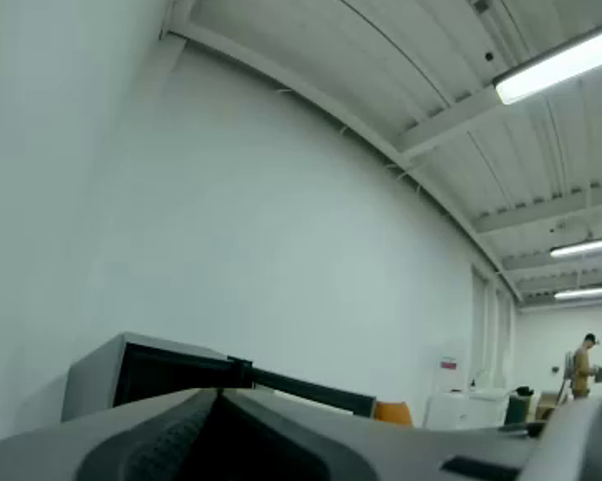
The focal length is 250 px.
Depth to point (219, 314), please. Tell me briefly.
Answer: It's about 1.048 metres away.
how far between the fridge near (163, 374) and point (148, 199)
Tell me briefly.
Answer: My estimate is 0.734 metres.
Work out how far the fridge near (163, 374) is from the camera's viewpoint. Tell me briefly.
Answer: The fridge near (163, 374) sits about 0.614 metres away.
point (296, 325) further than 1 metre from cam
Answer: Yes
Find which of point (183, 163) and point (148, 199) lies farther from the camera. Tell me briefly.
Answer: Point (183, 163) is deeper.
